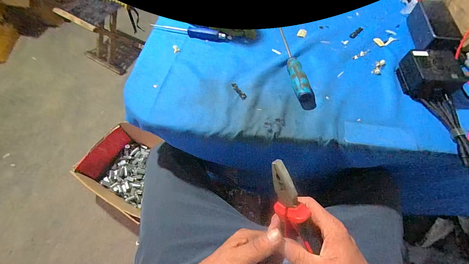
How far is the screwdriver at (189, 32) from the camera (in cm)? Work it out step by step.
Edges: (150, 25), (231, 38)
Physical size across the line of sight ≈ 19.4 cm
Size in the image = √((231 − 150)² + (38 − 25)²) = 82 px
Focal length ≈ 220 px
Distance = focal length × physical size / size in the image = 220 × 19.4 / 82 = 52.0 cm
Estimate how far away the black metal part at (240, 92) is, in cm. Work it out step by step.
Edges: (232, 83), (245, 99)
Physical size across the line of sight ≈ 4.0 cm
Size in the image = √((245 − 232)² + (99 − 83)²) = 21 px
Distance = focal length × physical size / size in the image = 220 × 4.0 / 21 = 41.9 cm
